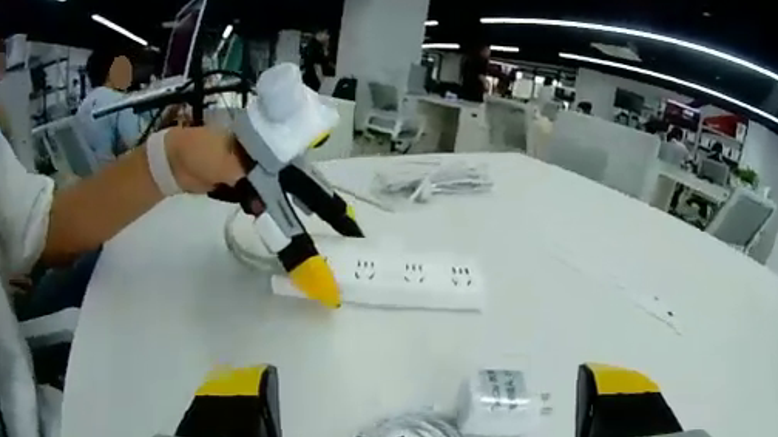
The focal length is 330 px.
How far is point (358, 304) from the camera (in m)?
0.29
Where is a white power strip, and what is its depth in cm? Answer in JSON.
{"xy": [375, 277], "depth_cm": 29.4}
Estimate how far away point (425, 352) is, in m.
0.25
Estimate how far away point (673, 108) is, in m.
3.52
